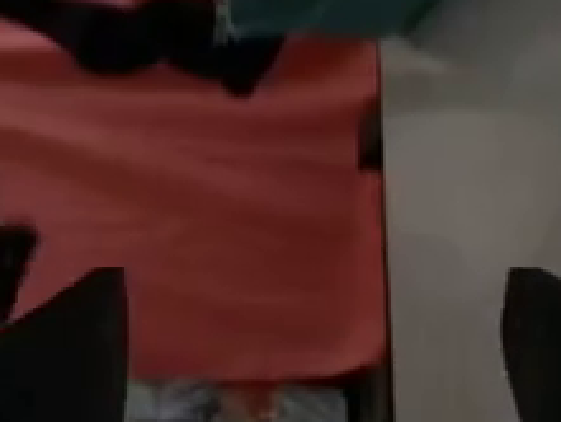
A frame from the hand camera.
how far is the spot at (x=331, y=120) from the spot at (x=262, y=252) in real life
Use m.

0.48 m.

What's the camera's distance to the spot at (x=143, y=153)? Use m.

2.17 m.

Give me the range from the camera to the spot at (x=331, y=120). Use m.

2.40 m.

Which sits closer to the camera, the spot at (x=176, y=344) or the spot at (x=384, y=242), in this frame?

The spot at (x=384, y=242).

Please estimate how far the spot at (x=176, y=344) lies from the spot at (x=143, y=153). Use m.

0.51 m.

